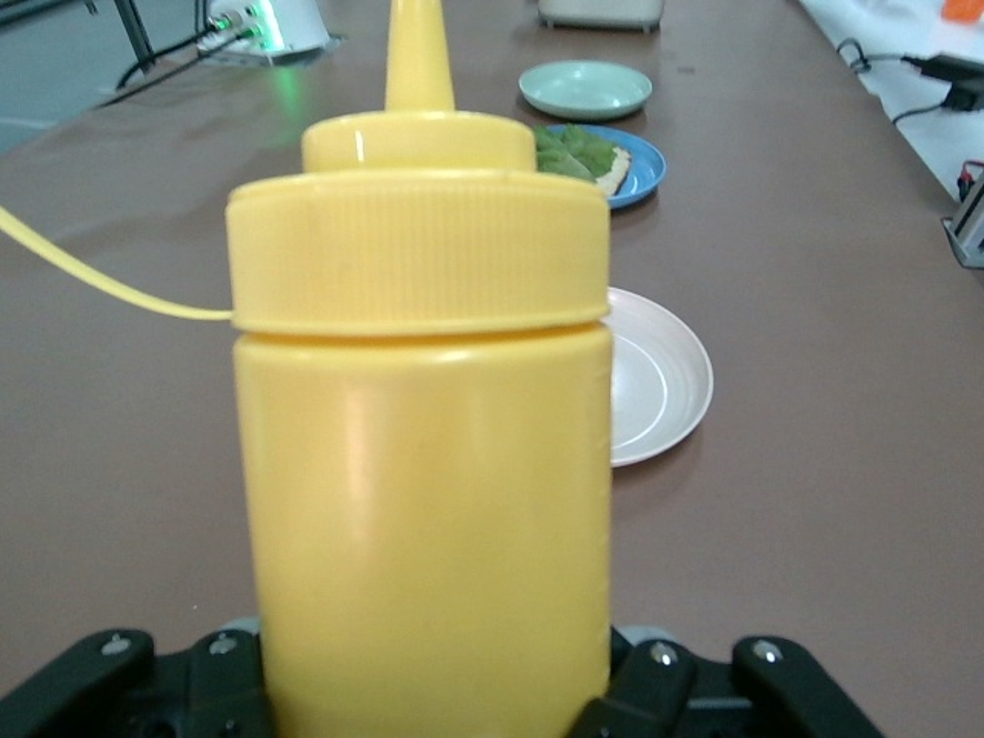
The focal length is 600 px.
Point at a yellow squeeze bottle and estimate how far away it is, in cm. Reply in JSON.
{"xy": [422, 277], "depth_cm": 7.3}
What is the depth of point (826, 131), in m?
0.820
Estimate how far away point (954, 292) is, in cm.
55.4
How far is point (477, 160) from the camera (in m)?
0.082
